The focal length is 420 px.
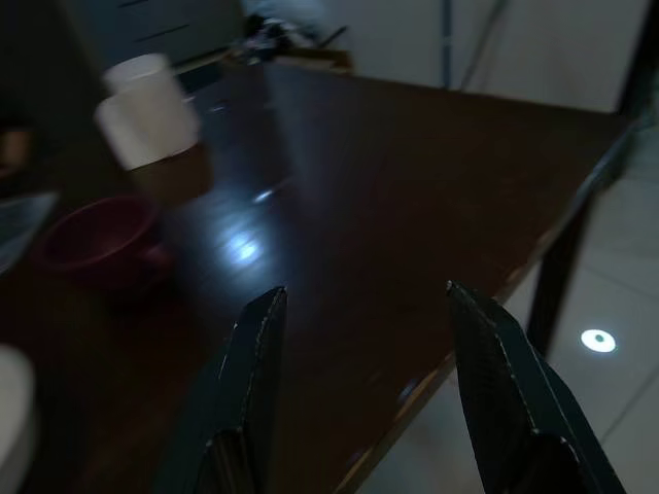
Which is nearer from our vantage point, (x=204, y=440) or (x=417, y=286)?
(x=204, y=440)

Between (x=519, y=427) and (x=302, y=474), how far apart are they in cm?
18.1

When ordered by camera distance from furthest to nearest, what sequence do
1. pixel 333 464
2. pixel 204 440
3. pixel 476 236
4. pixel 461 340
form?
pixel 476 236
pixel 333 464
pixel 461 340
pixel 204 440

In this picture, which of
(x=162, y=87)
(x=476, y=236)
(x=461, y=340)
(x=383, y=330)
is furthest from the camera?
(x=162, y=87)

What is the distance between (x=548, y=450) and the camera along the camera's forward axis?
6.6cm

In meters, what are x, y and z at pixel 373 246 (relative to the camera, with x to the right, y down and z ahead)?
(0.035, -0.001, 0.351)

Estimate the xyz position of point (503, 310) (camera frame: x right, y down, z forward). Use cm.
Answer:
(3.7, 1.3, 9.1)

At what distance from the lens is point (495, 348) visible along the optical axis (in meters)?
0.08

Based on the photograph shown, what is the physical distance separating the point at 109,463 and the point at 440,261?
25.3cm

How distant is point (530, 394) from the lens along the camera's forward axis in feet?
0.23

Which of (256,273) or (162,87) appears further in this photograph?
(162,87)

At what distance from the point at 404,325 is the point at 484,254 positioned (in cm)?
9.0

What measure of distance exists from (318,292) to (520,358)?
0.812 ft

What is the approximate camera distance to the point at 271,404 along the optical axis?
8.5 centimetres

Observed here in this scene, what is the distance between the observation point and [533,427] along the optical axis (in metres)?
0.07

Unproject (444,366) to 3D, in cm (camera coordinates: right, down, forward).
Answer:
(6.9, 7.3, 25.6)

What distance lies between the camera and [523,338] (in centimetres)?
8.2

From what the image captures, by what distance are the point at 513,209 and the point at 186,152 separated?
0.42 meters

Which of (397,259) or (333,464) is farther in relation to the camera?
(397,259)

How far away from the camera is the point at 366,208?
395 millimetres

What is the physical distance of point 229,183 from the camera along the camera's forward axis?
485 millimetres

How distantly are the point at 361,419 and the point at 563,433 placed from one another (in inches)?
7.34

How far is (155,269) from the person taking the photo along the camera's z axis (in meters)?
0.33
